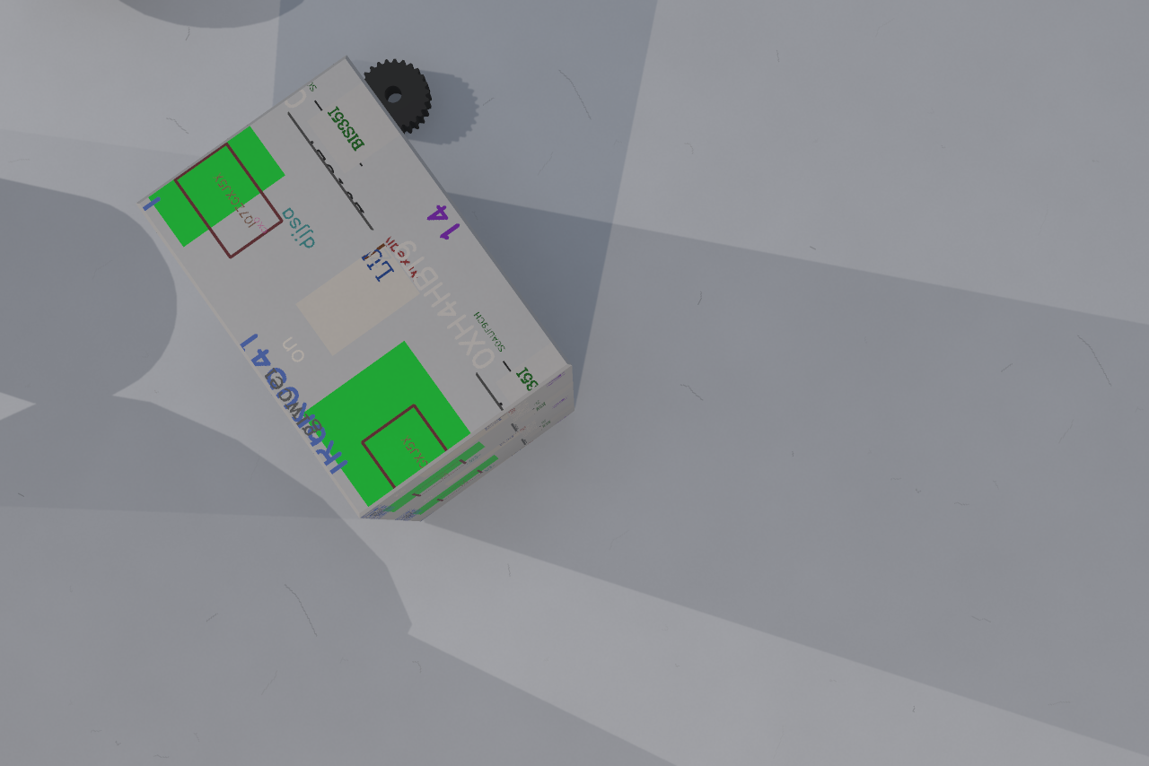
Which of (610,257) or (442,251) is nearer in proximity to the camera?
(442,251)

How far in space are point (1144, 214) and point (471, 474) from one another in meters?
0.237

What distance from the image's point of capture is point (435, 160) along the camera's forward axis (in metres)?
0.575

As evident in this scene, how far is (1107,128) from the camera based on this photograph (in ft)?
1.885

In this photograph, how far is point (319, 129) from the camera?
16.30 inches

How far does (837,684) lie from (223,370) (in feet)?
0.727

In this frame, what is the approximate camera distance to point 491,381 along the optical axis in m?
0.409

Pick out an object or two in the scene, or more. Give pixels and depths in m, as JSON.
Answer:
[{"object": "gear", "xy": [404, 85], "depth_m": 0.566}]

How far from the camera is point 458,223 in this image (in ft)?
1.351

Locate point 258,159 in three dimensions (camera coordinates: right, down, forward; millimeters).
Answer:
(-74, -53, 413)

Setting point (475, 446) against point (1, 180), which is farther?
point (1, 180)

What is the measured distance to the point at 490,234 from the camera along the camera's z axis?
57.2 cm

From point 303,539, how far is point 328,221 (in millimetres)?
178

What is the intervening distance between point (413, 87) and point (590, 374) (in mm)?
109

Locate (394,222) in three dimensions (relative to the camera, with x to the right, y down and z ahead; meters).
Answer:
(-0.042, -0.038, 0.412)

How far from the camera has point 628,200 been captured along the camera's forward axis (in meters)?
0.573

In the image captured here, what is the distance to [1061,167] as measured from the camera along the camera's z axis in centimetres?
57.4
